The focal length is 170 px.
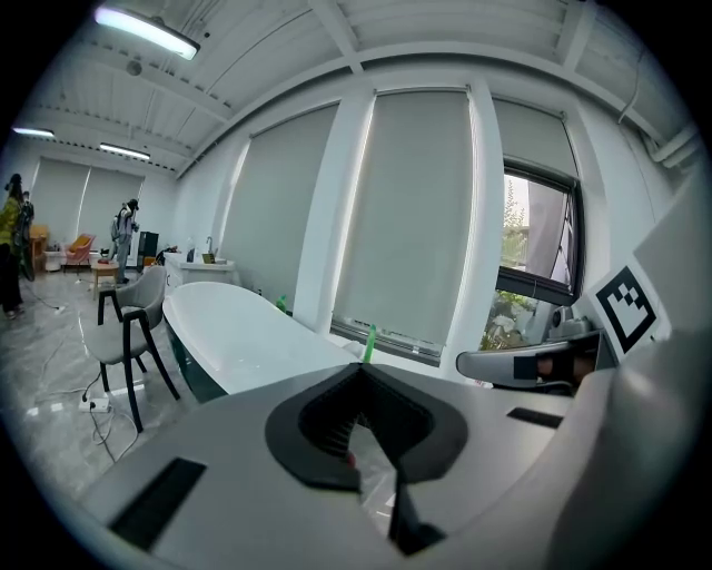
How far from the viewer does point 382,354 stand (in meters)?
1.053

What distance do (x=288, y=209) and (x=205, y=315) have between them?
1.020 meters

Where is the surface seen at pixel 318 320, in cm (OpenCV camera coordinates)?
(-23.5, 23.0, 101.8)

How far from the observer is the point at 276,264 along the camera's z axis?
134.1cm

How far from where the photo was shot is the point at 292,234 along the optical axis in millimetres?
1278

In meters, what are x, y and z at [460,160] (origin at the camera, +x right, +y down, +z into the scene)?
(0.641, -0.759, 0.805)

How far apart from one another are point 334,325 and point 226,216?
73.50 inches

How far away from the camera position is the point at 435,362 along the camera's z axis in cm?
99.7

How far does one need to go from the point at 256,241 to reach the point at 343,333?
1.178 m

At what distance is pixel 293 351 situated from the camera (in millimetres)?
955

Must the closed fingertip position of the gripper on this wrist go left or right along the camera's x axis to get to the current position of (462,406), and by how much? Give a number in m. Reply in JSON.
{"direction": "right", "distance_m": 0.034}

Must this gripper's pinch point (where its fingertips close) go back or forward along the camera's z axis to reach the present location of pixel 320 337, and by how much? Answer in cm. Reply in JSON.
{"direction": "forward", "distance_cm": 79.0}

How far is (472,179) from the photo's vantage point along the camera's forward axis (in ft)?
2.583

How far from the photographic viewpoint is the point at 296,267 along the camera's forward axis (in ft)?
4.147

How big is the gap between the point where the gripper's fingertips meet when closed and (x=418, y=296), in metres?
0.892

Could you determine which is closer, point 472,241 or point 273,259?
point 472,241

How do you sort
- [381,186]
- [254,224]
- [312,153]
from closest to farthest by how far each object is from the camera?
1. [381,186]
2. [312,153]
3. [254,224]

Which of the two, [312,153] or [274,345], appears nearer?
[274,345]

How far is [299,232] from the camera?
4.098 feet

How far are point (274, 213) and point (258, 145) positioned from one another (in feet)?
3.716

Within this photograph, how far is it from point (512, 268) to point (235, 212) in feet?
8.542

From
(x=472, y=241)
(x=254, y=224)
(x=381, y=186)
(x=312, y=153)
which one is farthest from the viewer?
(x=254, y=224)

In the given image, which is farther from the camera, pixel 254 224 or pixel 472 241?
pixel 254 224

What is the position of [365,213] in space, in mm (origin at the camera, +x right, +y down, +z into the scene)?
(58, -455, 1040)

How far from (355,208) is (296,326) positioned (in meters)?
0.850

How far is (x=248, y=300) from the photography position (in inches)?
43.72

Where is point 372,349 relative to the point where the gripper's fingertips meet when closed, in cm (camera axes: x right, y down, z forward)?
(7.8, 30.8, 77.1)
